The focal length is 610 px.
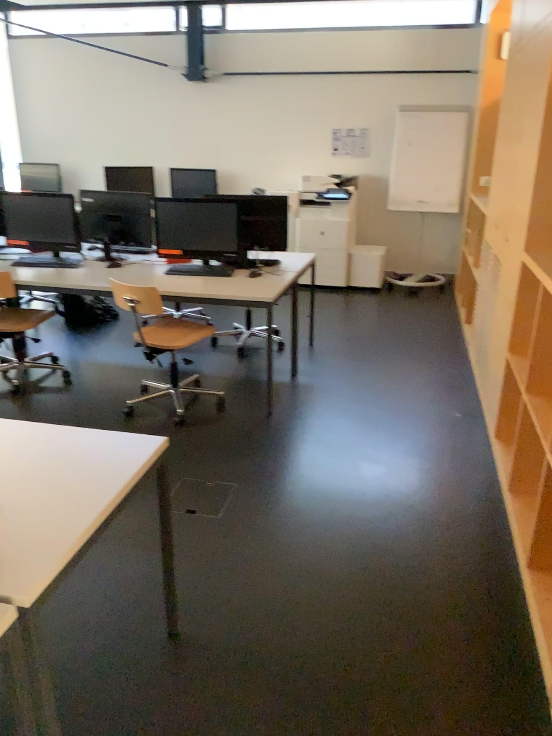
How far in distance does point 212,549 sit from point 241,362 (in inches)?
84.3

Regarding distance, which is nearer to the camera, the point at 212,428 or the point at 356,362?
the point at 212,428

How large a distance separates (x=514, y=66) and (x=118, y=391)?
3.10 m

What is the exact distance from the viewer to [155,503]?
280 centimetres

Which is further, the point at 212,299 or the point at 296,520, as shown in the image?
the point at 212,299

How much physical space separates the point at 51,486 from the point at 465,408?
2812 mm

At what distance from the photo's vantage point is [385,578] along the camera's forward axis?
91.7 inches

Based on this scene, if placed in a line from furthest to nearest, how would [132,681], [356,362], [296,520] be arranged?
1. [356,362]
2. [296,520]
3. [132,681]

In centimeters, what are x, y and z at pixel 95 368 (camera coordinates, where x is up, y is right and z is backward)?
(-6, -130, -441)

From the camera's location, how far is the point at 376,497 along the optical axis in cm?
285

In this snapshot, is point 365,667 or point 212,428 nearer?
point 365,667

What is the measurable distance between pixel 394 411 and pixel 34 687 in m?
2.78

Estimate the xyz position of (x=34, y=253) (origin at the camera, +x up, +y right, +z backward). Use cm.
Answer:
(73, -164, -418)

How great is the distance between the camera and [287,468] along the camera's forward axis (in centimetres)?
309

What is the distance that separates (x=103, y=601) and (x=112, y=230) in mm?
3008

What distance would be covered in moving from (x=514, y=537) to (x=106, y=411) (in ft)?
7.72

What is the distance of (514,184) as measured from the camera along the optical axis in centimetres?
340

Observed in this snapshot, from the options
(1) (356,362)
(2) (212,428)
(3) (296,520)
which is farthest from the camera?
(1) (356,362)

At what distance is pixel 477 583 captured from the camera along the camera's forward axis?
2.30 meters

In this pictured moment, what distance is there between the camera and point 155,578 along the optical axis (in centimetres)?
231

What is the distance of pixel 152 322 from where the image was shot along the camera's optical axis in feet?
12.0

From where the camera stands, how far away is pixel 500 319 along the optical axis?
343 centimetres

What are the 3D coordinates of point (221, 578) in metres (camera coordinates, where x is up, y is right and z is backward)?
(-0.83, -0.20, -2.32)
